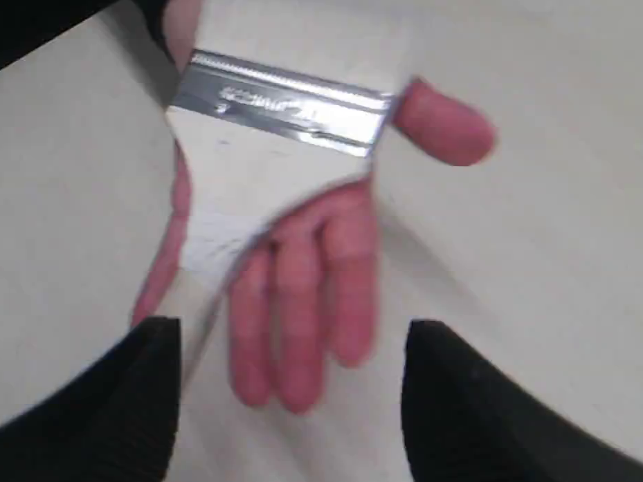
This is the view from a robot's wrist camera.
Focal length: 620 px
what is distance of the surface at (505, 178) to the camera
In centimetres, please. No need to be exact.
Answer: 39
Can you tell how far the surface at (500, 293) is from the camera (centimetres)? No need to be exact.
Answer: 36
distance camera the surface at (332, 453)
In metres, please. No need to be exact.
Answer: 0.33
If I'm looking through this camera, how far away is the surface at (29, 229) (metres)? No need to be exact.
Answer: 0.41
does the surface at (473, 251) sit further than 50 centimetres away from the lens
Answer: nope
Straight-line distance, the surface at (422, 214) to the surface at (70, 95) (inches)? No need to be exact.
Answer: 11
